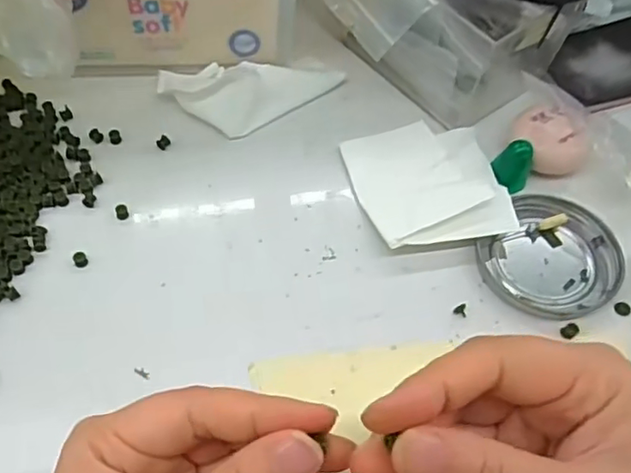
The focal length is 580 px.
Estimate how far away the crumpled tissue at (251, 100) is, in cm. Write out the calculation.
Edges: (157, 89), (343, 81)
Real span ≈ 12.2 cm
Apparent span = √((343 − 157)² + (89 − 81)²) = 186 px
Depth = focal length × real span / apparent span = 580 × 12.2 / 186 = 38.0 cm
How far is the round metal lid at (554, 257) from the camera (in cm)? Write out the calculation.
Edges: (476, 256), (625, 257)
Real span ≈ 8.5 cm
Apparent span = √((625 − 476)² + (257 − 256)²) = 149 px
Depth = focal length × real span / apparent span = 580 × 8.5 / 149 = 33.1 cm
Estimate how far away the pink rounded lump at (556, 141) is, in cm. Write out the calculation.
Edges: (510, 138), (590, 138)
Real span ≈ 4.9 cm
Apparent span = 590 − 510 = 80 px
Depth = focal length × real span / apparent span = 580 × 4.9 / 80 = 35.5 cm
